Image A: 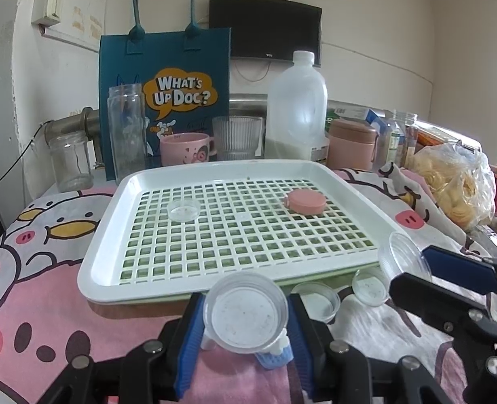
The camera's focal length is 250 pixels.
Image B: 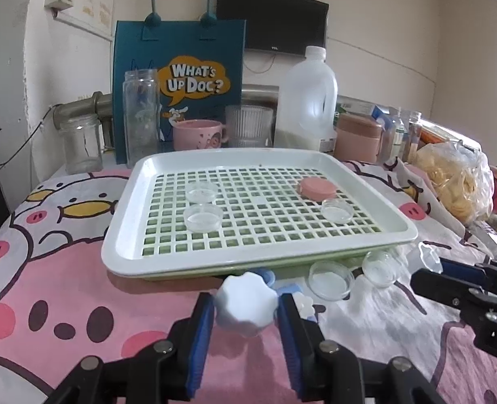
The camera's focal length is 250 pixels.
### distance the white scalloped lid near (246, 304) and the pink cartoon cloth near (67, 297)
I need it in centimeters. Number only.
16.5

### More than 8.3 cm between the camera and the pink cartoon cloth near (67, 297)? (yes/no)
yes

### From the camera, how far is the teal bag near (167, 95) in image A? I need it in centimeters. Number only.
43.7

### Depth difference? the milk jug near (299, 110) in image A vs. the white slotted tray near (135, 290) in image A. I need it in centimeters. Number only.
27.1

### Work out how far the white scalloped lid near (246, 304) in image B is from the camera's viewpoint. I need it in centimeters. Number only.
10.4

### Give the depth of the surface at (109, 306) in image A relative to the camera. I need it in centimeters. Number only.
17.1

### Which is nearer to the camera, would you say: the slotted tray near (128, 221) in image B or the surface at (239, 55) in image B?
slotted tray near (128, 221) in image B

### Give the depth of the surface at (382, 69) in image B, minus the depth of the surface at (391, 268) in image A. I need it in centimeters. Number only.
151.3

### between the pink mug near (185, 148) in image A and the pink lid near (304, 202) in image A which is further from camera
pink mug

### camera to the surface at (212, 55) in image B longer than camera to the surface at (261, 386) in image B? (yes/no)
yes

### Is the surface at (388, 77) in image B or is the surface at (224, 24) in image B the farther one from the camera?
surface at (388, 77) in image B

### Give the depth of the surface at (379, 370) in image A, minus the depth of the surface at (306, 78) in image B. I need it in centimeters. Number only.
-35.2

